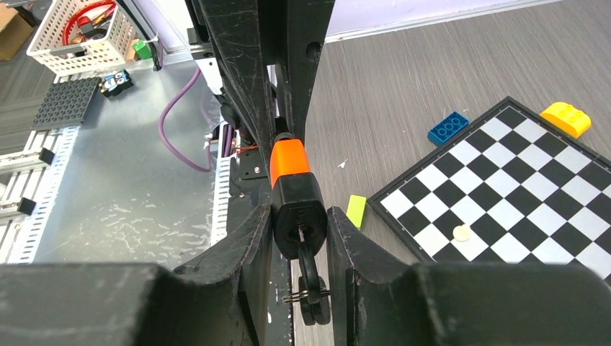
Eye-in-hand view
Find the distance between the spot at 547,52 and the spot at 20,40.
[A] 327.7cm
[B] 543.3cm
A
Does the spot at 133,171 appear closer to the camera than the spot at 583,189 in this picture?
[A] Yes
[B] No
B
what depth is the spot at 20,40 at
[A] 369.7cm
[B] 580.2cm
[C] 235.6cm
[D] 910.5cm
C
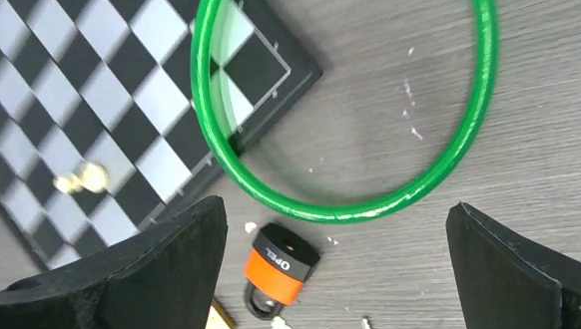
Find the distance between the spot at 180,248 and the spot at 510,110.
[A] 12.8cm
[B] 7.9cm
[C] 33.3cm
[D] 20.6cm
D
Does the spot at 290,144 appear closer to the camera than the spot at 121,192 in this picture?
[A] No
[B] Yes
B
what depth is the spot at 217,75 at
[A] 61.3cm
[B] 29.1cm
B
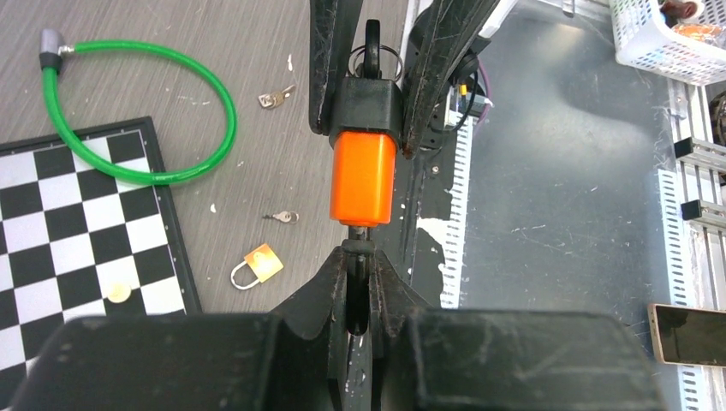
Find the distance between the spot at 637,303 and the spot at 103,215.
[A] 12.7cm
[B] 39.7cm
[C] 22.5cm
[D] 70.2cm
D
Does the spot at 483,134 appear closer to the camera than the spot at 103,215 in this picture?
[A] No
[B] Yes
A
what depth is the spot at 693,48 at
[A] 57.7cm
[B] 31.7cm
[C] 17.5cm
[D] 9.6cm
A
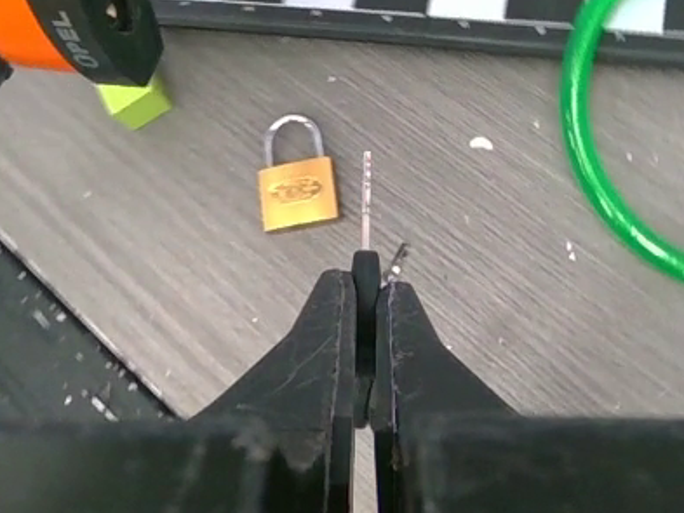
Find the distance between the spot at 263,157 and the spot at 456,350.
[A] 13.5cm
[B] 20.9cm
A
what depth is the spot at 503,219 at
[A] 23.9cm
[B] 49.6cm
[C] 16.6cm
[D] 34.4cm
D
